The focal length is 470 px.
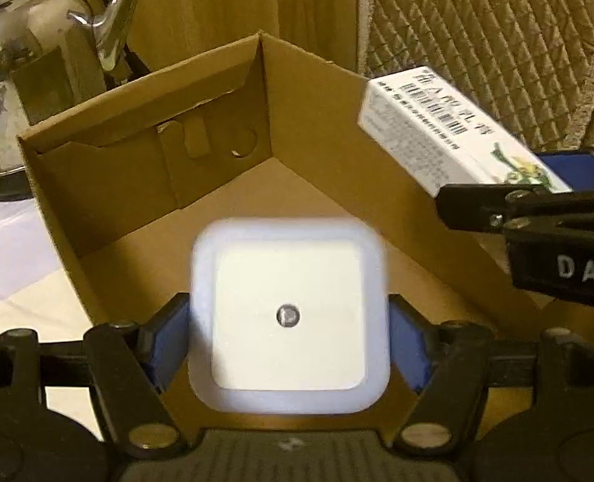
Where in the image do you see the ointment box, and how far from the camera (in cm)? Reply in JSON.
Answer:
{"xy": [450, 130], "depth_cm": 18.5}

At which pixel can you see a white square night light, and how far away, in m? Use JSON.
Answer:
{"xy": [288, 317], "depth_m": 0.134}

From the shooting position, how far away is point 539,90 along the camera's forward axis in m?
0.550

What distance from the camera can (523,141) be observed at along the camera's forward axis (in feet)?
1.977

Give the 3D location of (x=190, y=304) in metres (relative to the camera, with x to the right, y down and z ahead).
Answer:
(-0.031, 0.019, 0.135)

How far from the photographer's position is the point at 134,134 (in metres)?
0.324

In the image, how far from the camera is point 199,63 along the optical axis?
0.324 metres

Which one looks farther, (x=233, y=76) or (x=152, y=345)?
(x=233, y=76)

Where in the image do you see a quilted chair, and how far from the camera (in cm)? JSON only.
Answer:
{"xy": [493, 24], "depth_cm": 56.2}

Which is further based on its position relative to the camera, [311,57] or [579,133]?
[579,133]

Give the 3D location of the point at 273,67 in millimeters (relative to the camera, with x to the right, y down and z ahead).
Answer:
(-19, -139, 356)

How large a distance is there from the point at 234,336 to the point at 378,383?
43mm

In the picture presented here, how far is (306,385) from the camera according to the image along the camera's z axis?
0.129 m

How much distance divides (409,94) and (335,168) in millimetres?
172

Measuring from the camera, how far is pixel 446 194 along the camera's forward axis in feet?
0.570

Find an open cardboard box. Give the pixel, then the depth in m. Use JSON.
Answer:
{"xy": [318, 105], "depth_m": 0.339}

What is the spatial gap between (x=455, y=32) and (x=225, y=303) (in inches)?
25.02

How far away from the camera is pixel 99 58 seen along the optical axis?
16.20 inches

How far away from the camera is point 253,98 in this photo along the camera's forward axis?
1.247 feet

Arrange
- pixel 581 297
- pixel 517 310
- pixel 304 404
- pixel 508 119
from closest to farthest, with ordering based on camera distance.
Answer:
pixel 581 297 → pixel 304 404 → pixel 517 310 → pixel 508 119

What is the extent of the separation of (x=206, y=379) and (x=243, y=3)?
25.88 inches

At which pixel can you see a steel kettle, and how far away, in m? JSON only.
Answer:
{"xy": [12, 68], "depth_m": 0.357}
